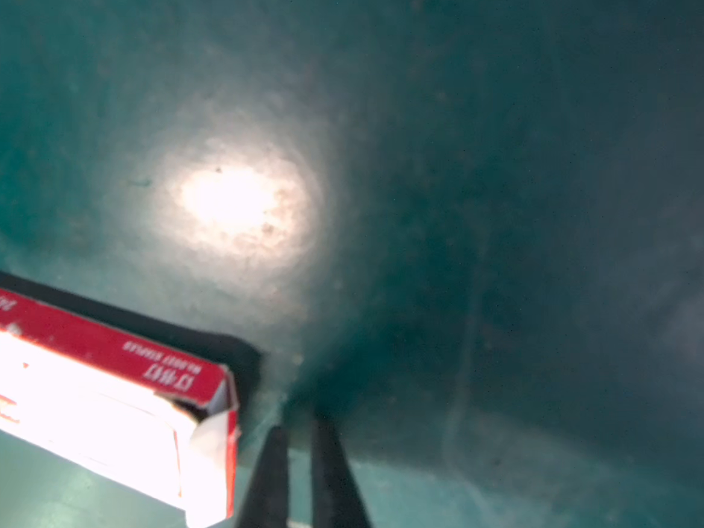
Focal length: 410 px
delta to the box at [87, 401] (gripper frame) (cm; positive means right and up and forward) = (-4.6, 1.0, 0.3)
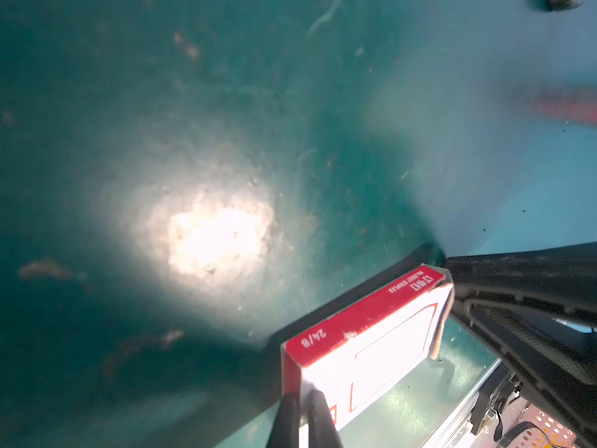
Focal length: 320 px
delta to the box at [376, 348] (gripper frame) (cm; count right and up and forward as positive) = (2.5, 0.5, 1.5)
